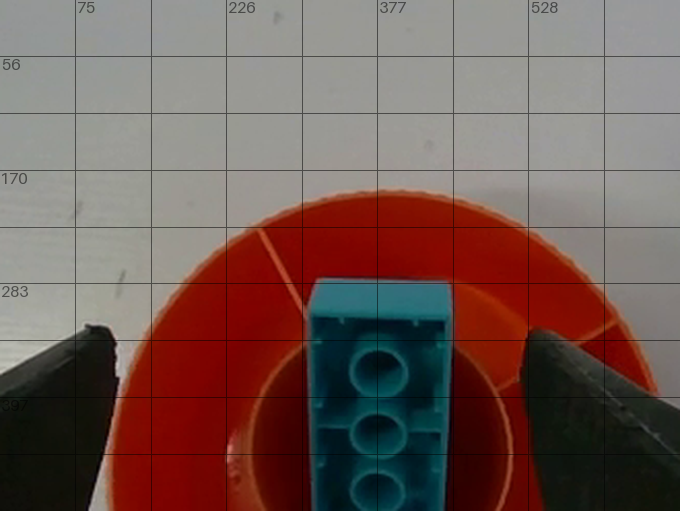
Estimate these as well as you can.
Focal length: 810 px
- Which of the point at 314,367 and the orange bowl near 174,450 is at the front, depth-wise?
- The point at 314,367.
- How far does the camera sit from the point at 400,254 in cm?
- Approx. 25.3 cm.
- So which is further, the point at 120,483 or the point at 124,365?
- The point at 124,365.
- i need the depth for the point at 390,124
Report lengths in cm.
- Approx. 33.8 cm.
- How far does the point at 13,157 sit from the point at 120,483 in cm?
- Approx. 17.8 cm.
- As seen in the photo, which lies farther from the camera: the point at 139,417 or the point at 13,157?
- The point at 13,157.
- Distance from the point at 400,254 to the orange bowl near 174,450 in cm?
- Approx. 9.0 cm.
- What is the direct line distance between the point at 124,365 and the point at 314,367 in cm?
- Approx. 15.7 cm.
